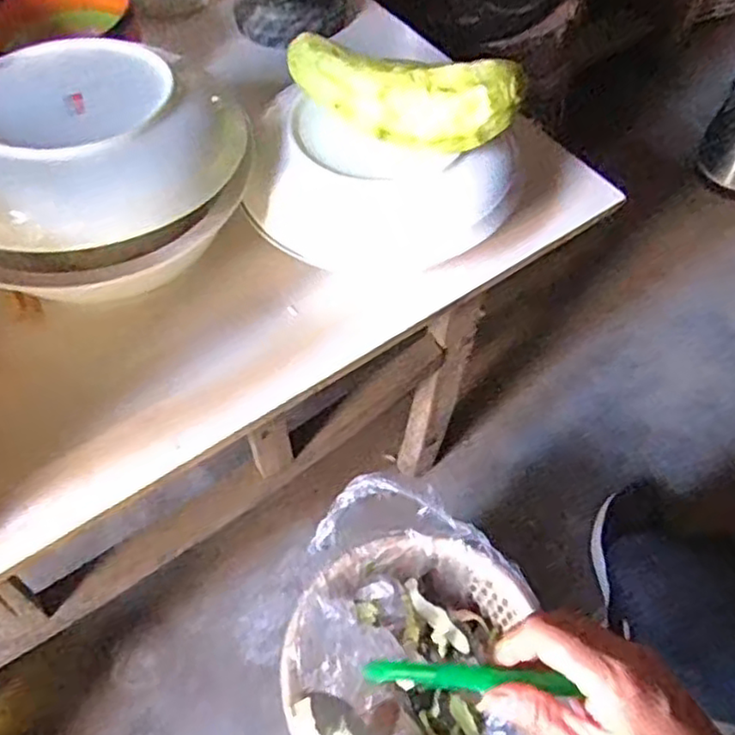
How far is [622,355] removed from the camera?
1.034 m

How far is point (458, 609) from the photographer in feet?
2.401

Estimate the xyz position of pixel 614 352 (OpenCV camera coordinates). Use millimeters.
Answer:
(372, -23, 1032)

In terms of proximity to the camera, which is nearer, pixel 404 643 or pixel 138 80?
pixel 138 80

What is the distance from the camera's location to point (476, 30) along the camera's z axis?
77.7 centimetres

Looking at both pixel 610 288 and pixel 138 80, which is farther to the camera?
pixel 610 288

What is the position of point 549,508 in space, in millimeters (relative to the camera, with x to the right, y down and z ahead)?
(249, 194, 942)

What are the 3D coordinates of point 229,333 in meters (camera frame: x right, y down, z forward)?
(-0.091, -0.022, 0.455)

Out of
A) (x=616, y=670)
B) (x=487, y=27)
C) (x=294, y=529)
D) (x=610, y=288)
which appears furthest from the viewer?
(x=610, y=288)

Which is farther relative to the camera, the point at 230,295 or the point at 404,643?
the point at 404,643

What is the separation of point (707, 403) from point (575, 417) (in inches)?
8.53

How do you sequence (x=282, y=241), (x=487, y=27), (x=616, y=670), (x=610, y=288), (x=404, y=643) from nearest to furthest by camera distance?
(x=616, y=670) → (x=282, y=241) → (x=404, y=643) → (x=487, y=27) → (x=610, y=288)

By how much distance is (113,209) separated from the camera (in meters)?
0.398

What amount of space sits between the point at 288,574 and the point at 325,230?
58.9 centimetres

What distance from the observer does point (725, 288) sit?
1130 millimetres

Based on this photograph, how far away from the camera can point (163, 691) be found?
0.830m

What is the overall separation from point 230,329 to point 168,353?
4.3cm

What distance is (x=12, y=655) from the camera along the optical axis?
0.532 meters

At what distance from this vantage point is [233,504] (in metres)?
0.602

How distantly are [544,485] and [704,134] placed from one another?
745mm

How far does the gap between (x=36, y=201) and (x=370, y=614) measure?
19.66 inches

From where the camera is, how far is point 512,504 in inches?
37.01

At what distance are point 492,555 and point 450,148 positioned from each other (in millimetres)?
405
